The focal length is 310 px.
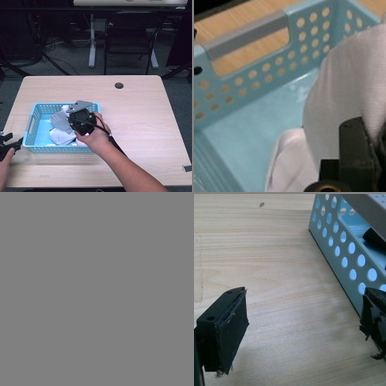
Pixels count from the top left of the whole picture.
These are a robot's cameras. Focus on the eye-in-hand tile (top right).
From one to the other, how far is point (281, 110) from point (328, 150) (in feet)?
0.53

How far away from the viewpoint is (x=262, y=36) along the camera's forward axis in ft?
0.95

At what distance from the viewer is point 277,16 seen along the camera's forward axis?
293mm

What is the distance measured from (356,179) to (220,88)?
0.24 meters

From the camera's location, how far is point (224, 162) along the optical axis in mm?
290

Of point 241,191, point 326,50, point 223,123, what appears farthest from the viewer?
point 326,50

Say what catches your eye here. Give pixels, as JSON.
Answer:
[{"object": "sock", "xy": [371, 81]}]

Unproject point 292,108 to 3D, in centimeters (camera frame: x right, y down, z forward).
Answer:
(0.4, 1.4, 32.3)

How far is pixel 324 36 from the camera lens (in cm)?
33.2

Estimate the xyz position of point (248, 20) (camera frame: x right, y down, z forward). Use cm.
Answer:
(-5.1, -9.7, 42.7)

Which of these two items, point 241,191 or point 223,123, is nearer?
point 241,191

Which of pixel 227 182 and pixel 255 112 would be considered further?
pixel 255 112

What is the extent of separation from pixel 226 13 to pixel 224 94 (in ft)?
0.57

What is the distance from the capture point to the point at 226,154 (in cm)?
29.6

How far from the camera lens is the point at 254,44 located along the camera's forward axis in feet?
1.30

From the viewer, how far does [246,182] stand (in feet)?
0.91

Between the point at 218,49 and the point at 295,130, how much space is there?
0.307 ft

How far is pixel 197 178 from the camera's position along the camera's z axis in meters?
0.25
